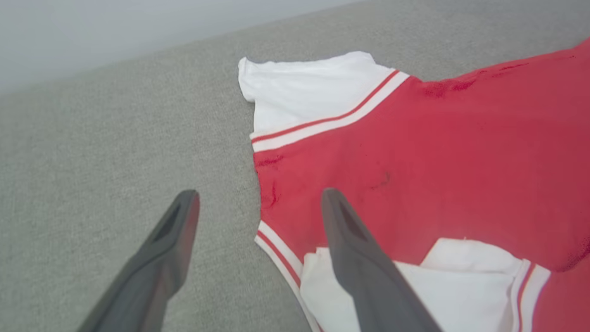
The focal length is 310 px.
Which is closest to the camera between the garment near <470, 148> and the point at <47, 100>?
garment near <470, 148>
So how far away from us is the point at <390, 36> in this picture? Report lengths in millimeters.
375
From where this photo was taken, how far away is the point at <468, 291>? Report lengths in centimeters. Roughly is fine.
19
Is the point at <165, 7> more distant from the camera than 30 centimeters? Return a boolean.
true
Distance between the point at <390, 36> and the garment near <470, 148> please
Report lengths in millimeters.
176
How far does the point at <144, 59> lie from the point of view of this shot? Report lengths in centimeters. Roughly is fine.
36
